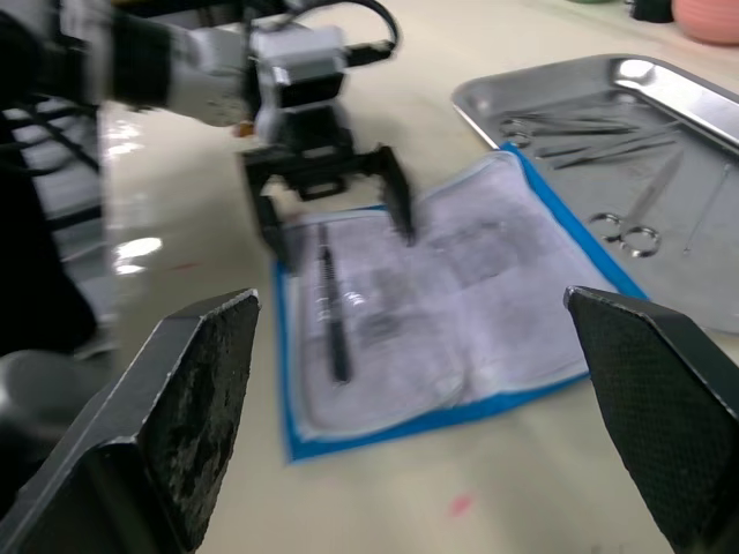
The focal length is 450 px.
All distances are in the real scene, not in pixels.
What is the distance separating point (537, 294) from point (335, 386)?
11.5cm

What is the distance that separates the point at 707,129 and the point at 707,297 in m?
0.190

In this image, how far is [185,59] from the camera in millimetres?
313

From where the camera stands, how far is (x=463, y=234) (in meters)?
0.280

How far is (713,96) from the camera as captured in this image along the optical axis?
0.359 meters

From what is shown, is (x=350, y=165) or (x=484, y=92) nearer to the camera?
(x=350, y=165)

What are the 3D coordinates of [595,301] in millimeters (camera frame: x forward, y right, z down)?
(89, 45, 6)

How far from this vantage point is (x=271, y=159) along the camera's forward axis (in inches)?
11.71

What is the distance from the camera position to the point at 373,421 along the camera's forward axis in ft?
0.676

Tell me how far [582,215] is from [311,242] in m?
0.180

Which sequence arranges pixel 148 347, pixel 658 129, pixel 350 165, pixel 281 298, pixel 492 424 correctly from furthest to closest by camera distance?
pixel 658 129, pixel 350 165, pixel 281 298, pixel 492 424, pixel 148 347

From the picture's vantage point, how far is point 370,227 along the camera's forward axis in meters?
0.302

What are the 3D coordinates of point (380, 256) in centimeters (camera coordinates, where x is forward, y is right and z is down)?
(28.2, 0.7, -1.0)

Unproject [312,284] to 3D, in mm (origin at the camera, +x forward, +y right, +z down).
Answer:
(269, -33, 7)

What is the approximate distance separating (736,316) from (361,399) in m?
0.200

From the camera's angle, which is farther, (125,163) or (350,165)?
(125,163)

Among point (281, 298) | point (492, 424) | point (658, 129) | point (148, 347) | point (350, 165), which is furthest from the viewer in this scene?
point (658, 129)

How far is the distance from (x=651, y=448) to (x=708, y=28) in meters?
0.586

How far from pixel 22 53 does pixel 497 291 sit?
0.304 m

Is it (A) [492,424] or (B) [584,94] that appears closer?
(A) [492,424]

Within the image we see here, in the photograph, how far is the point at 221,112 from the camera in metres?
0.347

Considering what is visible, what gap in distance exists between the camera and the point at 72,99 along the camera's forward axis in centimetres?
29.8

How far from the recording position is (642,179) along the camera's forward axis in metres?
0.324
